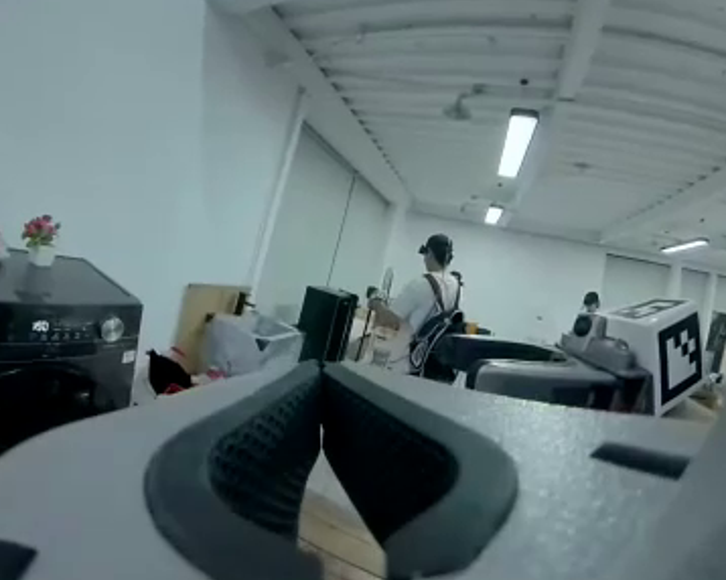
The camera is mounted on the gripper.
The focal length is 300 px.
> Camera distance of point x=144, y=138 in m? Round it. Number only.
1.2
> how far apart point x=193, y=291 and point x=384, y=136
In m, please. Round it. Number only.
2.8
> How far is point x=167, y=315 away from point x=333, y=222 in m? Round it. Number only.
2.4
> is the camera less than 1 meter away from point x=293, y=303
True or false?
false
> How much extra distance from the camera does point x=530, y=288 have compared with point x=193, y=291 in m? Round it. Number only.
3.6
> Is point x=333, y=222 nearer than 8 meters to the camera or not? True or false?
true
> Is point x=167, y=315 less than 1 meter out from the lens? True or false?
false
